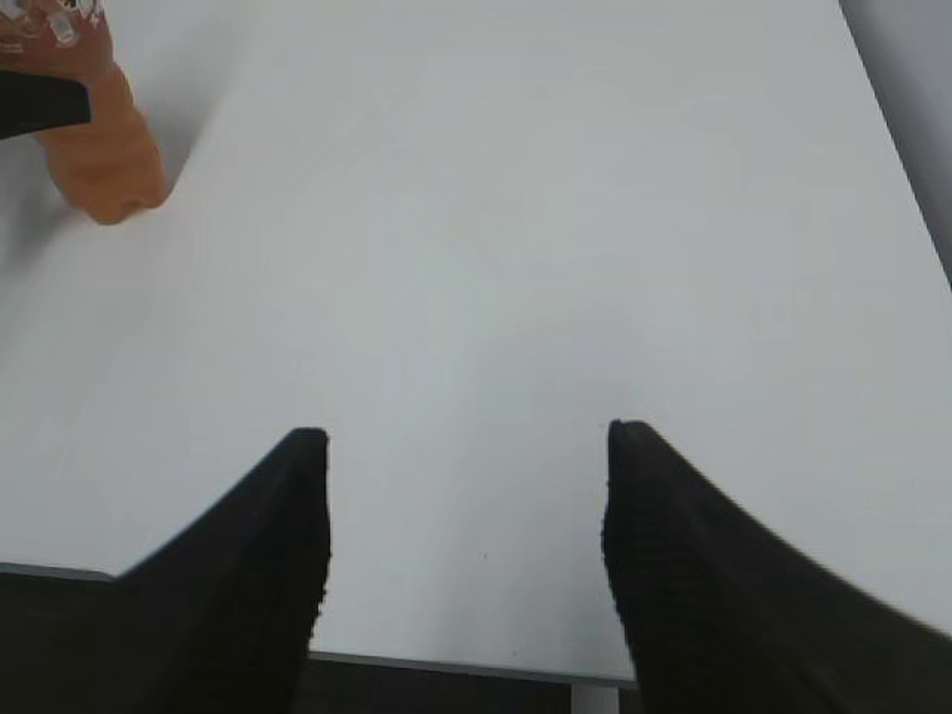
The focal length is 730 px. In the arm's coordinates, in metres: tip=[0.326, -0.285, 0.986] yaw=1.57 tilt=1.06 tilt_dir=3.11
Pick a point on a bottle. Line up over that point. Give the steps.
Bottle: at (104, 162)
Going straight down, the gripper lands at: (434, 713)
Offset right in the image ≈ -0.194 m
Offset up in the image ≈ 0.278 m
Image right, in the arm's axes = (cos(yaw), sin(yaw)) = (cos(1.57), sin(1.57)) = (0.001, 1.000)
Image up, in the arm's axes = (-sin(yaw), cos(yaw)) = (-1.000, 0.001)
Move = offset right × image right + offset up × image up = -0.194 × (0.001, 1.000) + 0.278 × (-1.000, 0.001) = (-0.278, -0.194) m
Target = tip + move = (0.326, -0.285) + (-0.278, -0.194) = (0.048, -0.479) m
Length of the move = √((-0.278)² + (-0.194)²) = 0.339 m
Already lined up (within 0.02 m)? 0.339 ≥ 0.02, so no
